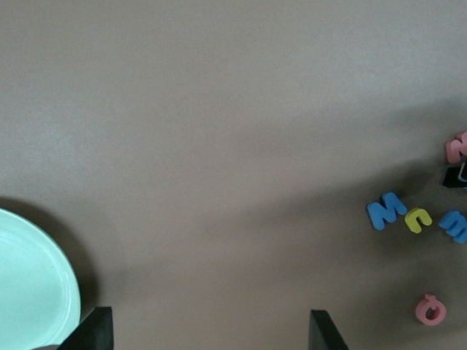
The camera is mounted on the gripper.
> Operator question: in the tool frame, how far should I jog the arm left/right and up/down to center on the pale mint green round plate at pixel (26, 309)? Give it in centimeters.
left by 20.7, then down by 6.8
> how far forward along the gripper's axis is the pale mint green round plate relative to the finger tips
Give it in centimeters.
17.8
